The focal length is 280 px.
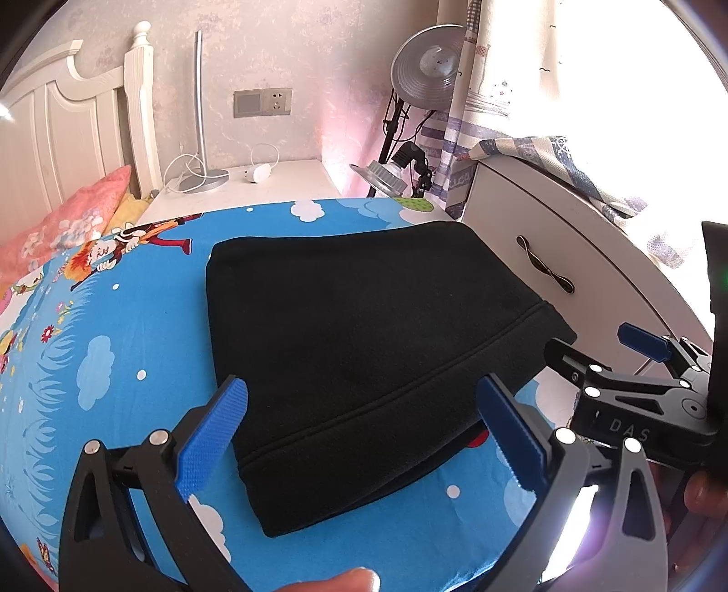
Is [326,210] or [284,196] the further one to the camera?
[284,196]

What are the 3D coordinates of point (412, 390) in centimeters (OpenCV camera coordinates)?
(3.4, 6.1, 18.4)

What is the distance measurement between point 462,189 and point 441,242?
245 millimetres

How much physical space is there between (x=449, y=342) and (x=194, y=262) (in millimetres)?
354

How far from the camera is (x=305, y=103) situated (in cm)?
68.1

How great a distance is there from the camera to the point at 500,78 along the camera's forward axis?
399 mm

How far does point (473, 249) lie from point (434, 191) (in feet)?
1.375

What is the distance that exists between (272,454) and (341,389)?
6.6cm

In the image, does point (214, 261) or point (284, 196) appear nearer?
point (214, 261)

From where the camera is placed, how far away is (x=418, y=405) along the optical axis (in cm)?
17.4

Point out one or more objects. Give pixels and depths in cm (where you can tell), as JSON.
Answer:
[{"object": "pink pillow", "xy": [68, 218]}, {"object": "blue cartoon bed sheet", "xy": [113, 345]}, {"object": "white nightstand", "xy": [280, 184], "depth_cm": 64.6}, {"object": "black pants", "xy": [364, 337], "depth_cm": 22.0}]

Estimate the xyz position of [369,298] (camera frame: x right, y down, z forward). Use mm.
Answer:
(6, -2, 251)

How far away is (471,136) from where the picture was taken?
0.500 metres

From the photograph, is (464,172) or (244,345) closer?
(244,345)

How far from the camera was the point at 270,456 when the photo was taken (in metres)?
0.151

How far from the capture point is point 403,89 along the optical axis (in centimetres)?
56.3

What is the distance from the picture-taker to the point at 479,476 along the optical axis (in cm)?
19.6

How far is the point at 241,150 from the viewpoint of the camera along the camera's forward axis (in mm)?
721
